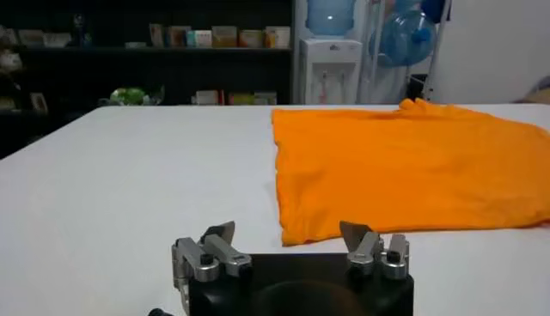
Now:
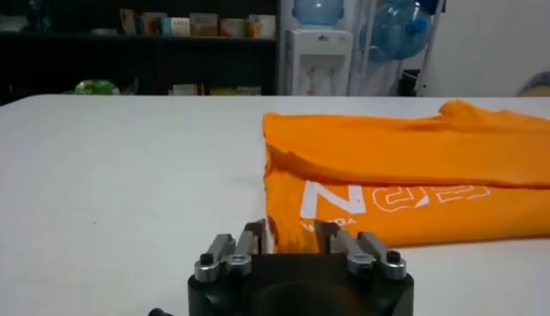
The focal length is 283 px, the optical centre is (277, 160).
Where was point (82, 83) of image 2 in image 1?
[116, 91]
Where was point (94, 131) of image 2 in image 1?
[156, 135]
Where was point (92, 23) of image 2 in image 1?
[125, 38]
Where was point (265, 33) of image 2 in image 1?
[280, 43]
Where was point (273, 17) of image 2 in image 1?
[288, 28]
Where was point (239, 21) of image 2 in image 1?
[257, 32]
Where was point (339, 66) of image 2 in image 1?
[350, 73]
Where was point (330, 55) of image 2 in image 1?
[341, 63]
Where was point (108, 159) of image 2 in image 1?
[174, 155]
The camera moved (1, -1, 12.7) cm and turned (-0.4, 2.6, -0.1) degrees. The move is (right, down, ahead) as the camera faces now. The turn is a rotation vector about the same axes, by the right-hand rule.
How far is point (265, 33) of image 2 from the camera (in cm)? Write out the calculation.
In image 1: (280, 43)
Lens distortion: small
Corrected for the turn = (280, 43) rotated by (0.4, -2.6, 0.1) degrees = (267, 41)
Parallax in y = 41 - 33 = 8 px, too small to triangulate
Estimated depth ~ 142.9 cm
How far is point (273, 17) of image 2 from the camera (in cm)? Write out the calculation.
In image 1: (288, 28)
Lens distortion: small
Corrected for the turn = (288, 28) rotated by (0.4, -2.6, 0.1) degrees = (275, 26)
Parallax in y = 26 - 17 = 9 px, too small to triangulate
Estimated depth ~ 139.4 cm
